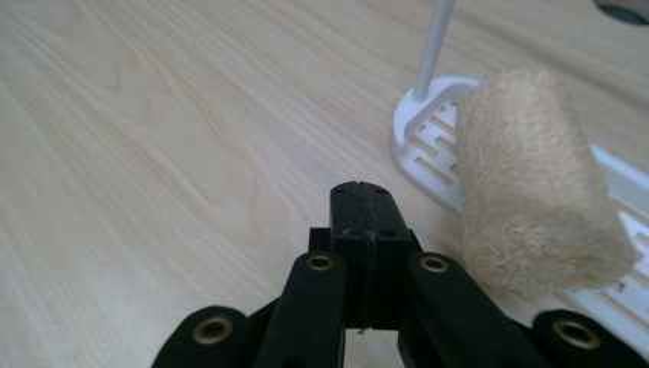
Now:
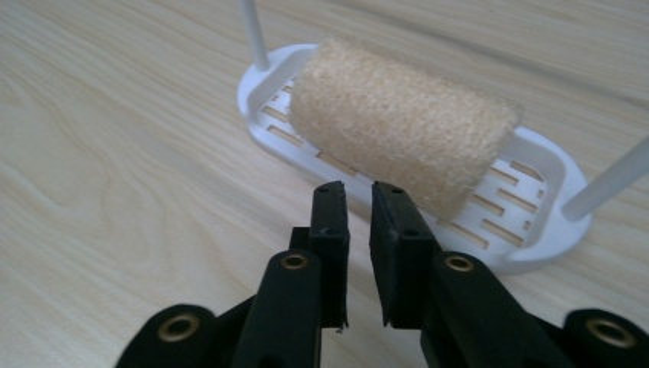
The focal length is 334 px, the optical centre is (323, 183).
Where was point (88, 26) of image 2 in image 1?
[230, 21]
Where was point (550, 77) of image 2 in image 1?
out of view
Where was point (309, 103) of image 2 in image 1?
[497, 159]
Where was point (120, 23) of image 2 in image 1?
[260, 22]
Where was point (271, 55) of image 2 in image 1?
[428, 86]
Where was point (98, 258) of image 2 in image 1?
[250, 265]
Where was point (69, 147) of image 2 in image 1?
[218, 146]
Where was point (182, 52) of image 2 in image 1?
[324, 62]
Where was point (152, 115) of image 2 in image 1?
[296, 126]
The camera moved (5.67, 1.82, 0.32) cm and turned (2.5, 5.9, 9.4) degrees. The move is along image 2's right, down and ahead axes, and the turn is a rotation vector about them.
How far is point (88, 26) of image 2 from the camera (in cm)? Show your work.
Same point in image 1: (230, 21)
Lens distortion: small
Corrected for the turn = (230, 21) rotated by (-2.5, -5.9, -9.4) degrees = (169, 53)
Shift in x = 169 - 88 = 81 px
Pixels from centre = 169 - 323 = -154 px
Depth = (focal length * move right - pixels from centre * move ahead) / shift = (334 * 5.67 - (-154) * 0.32) / 81 = (1893.78 - (-49.28)) / 81 = 1943.06 / 81 = 24.0 cm
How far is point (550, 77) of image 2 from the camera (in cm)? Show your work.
Same point in image 1: out of view, so can't triangulate
Estimated depth: about 18.5 cm
